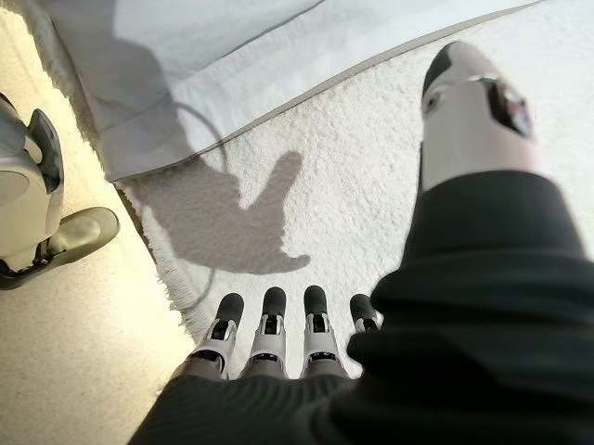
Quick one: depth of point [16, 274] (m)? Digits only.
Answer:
0.387
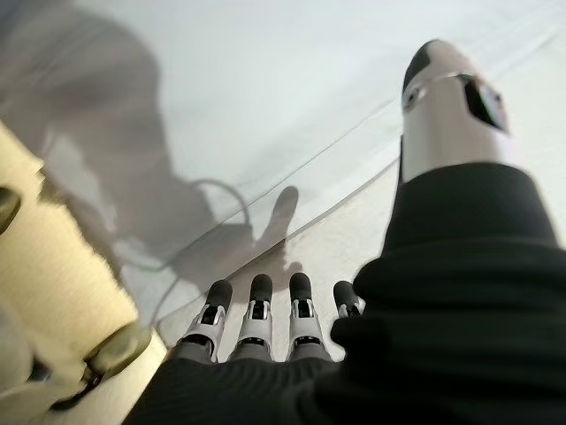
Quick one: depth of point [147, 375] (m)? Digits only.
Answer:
0.475
